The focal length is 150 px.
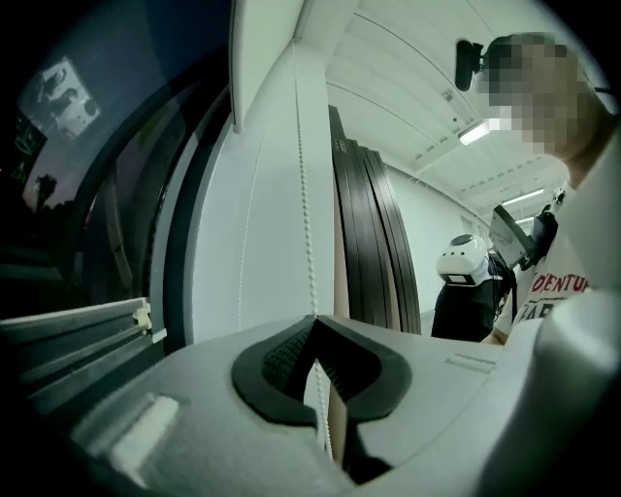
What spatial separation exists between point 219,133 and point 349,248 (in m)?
0.375

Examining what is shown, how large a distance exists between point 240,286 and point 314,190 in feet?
0.726

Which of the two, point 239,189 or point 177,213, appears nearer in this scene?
point 177,213

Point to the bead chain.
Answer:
(305,214)

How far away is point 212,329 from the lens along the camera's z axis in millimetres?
190

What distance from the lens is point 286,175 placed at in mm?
267

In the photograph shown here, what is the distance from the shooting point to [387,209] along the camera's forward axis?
22.27 inches

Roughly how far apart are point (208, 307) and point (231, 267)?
7.5cm

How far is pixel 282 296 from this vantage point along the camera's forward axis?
0.752 ft

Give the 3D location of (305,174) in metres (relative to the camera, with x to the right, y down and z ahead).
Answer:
(-0.013, -0.148, 0.276)

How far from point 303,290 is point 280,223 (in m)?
0.121

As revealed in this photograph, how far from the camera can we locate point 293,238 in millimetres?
250

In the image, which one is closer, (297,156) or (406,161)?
(297,156)

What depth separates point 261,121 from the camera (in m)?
0.271

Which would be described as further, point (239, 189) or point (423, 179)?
point (423, 179)

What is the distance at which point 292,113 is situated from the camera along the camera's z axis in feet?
0.984

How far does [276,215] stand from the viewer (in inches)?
9.76

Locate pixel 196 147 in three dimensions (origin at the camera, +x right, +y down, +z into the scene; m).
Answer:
(-0.199, -0.175, 0.184)
